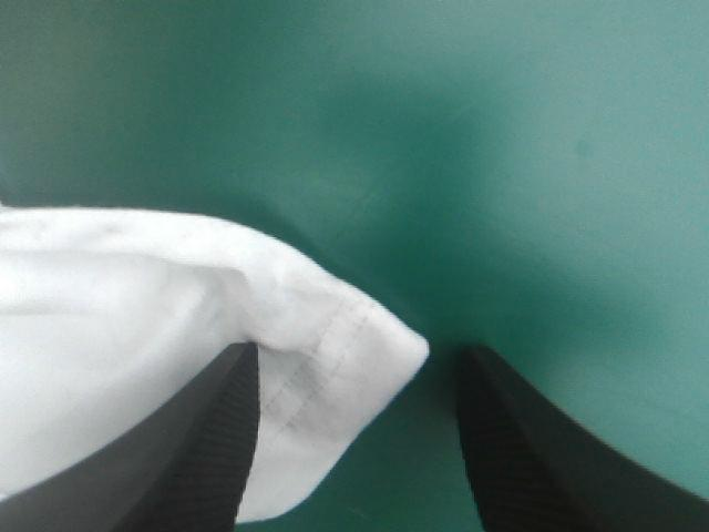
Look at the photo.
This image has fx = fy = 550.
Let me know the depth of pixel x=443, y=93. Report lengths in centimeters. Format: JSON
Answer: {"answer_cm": 11.1}
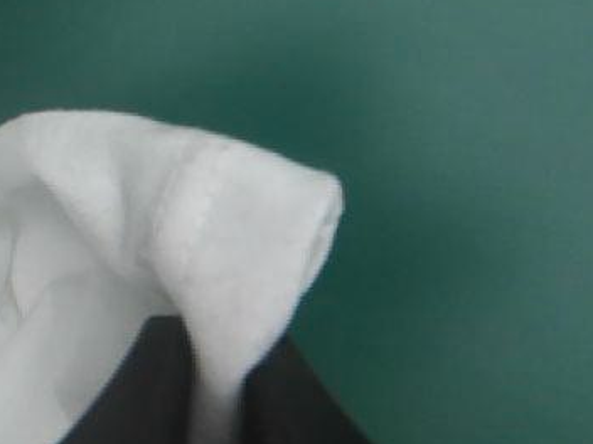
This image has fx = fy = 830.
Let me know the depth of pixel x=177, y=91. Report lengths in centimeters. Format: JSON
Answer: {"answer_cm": 17.9}
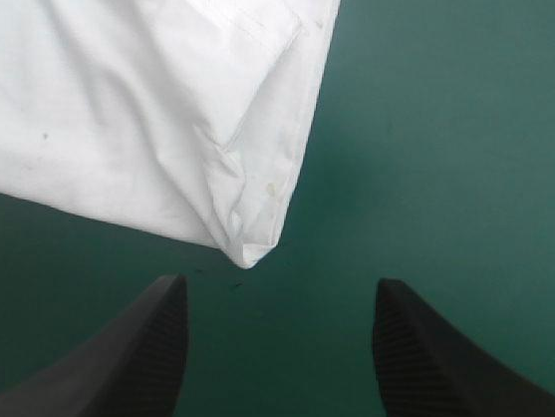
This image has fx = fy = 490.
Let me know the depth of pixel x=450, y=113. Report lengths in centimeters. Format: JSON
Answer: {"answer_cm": 21.8}
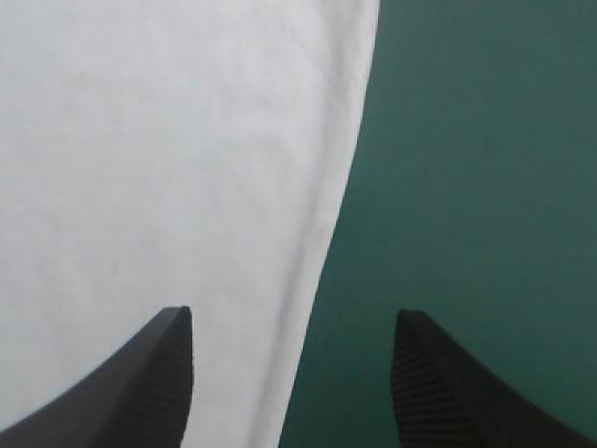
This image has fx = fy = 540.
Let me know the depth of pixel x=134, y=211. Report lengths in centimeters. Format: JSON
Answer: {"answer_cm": 23.1}
